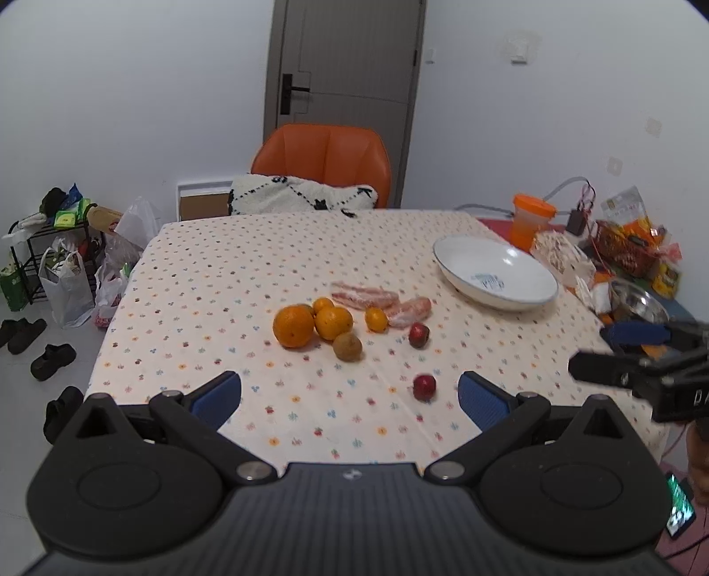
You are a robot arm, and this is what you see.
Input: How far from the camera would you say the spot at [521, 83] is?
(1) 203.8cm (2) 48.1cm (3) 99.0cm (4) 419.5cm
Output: 3
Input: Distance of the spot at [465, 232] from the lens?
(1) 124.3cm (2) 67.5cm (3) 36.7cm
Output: 2
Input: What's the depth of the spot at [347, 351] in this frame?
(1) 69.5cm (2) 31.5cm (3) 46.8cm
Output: 2
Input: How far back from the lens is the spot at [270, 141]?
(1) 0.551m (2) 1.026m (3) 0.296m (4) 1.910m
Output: 2
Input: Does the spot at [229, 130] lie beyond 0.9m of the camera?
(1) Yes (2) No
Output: 1
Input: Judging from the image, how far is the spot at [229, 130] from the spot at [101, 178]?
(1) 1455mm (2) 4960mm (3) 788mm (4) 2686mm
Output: 3
